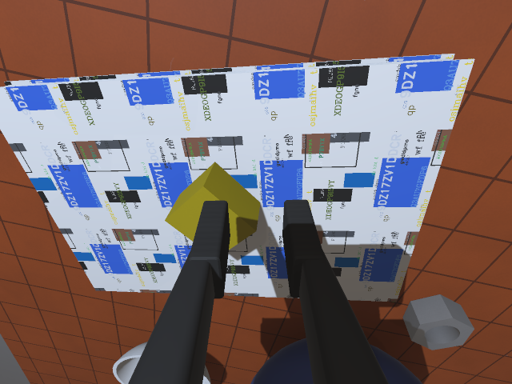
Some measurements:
The sideways correction needed to align the end effector with the book at column 263, row 142 is 0.3 cm to the right.
The block at column 216, row 190 is positioned to the gripper's left.
Compared with the fingertips, the nut at column 437, row 315 sits off to the side by 11.3 cm to the right.
